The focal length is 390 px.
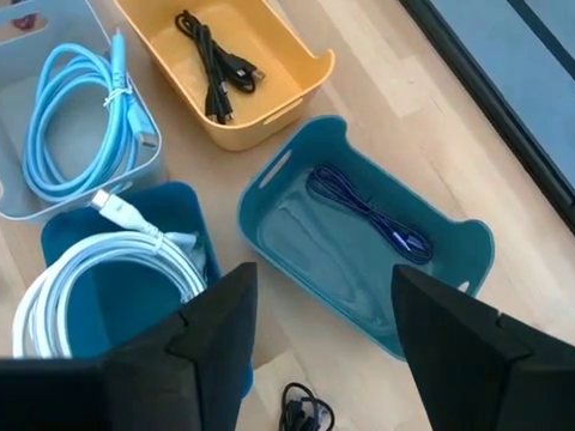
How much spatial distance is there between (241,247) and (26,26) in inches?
11.92

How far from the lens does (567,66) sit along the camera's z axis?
1568 mm

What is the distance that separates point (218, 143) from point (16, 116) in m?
0.215

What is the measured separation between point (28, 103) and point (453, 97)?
1.564 feet

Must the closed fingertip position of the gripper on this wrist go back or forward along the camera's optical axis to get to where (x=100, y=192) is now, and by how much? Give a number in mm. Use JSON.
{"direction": "forward", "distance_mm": 196}

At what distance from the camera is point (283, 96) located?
1.448 feet

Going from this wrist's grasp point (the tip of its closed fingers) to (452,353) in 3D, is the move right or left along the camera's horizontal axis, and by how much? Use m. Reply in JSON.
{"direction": "right", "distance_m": 0.020}

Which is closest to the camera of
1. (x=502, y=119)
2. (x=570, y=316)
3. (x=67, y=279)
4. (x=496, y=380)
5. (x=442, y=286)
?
(x=496, y=380)

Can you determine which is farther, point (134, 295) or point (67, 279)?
point (134, 295)

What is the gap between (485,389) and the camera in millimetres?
65

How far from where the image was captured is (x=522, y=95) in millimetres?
1511

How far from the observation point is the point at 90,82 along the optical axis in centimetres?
36.0

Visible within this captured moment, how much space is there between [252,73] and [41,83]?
0.209 m

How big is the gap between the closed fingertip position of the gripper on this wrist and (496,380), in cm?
5.3

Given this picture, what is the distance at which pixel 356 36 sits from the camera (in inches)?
18.73

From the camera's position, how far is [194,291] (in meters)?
0.331

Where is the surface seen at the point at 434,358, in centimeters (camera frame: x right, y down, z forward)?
(3.1, 3.0, 8.2)

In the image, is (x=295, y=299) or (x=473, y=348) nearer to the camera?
(x=473, y=348)

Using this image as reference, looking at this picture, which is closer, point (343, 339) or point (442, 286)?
point (442, 286)

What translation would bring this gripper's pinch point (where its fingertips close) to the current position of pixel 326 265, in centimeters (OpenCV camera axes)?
(2.8, 3.2, 28.3)

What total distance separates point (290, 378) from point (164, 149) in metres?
0.265

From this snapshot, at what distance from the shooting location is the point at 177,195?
348 millimetres

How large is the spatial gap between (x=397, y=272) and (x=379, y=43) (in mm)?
445

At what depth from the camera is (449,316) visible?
76mm

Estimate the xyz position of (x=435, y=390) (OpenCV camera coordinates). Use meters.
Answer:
(0.032, 0.037, 0.082)

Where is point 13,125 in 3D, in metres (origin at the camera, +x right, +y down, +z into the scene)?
(-0.282, -0.093, 0.400)

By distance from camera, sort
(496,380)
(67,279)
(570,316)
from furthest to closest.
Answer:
(570,316)
(67,279)
(496,380)
